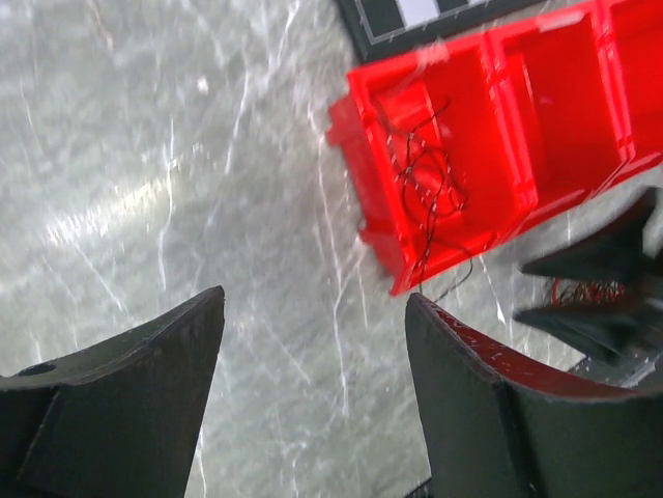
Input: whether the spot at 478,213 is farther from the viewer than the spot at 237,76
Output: yes
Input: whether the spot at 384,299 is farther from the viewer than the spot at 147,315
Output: yes
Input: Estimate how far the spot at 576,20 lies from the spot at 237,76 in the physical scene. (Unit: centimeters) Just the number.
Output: 28.0
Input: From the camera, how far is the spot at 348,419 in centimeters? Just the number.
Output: 38.3
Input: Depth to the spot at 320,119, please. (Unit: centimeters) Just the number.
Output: 34.6
